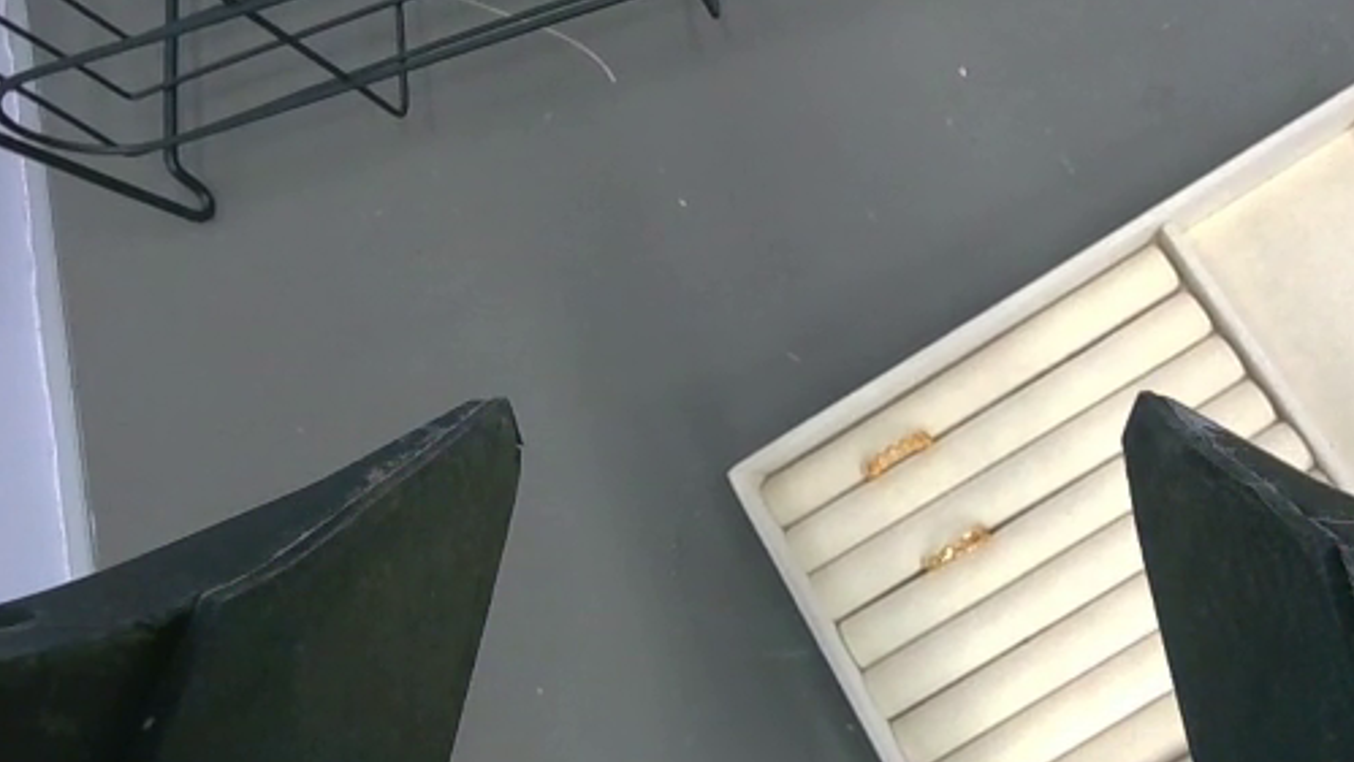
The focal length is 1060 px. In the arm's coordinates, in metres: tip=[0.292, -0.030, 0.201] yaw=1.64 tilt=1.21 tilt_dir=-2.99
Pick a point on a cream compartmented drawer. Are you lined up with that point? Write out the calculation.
Cream compartmented drawer: pixel (1352, 294)
Spot straight below the gripper: (942, 538)
Offset right in the image ≈ 0.122 m
Offset up in the image ≈ 0.070 m
Image right, in the arm's axes = (cos(yaw), sin(yaw)) = (cos(1.64), sin(1.64)) = (-0.069, 0.998)
Image up, in the arm's axes = (-sin(yaw), cos(yaw)) = (-0.998, -0.069)
Move = offset right * image right + offset up * image up = 0.122 * (-0.069, 0.998) + 0.070 * (-0.998, -0.069) = (-0.078, 0.117) m
Target = tip + move = (0.292, -0.030) + (-0.078, 0.117) = (0.214, 0.087) m
Distance to move = sqrt((-0.078)^2 + 0.117^2) = 0.141 m
Lined up (within 0.02 m)? 0.141 >= 0.02, so no
